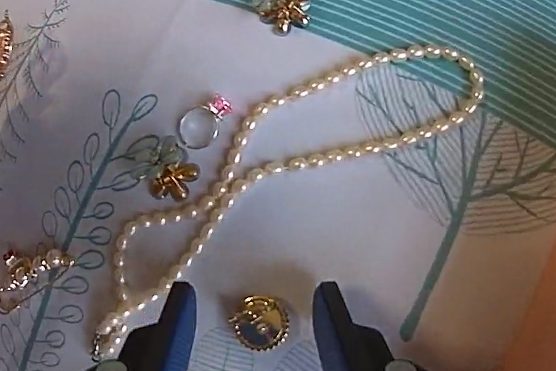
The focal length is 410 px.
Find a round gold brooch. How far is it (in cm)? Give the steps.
Location: (260, 323)
Edge pixels: (241, 302), (278, 344)
Span in pixels = sqrt((278 - 241)^2 + (344 - 302)^2) = 56 px
Physical span ≈ 1.9 cm
Distance = focal length * physical span / span in pixels = 410 * 1.9 / 56 = 13.9 cm
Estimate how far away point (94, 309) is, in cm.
14.9
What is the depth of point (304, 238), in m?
0.137
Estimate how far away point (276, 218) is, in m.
0.140
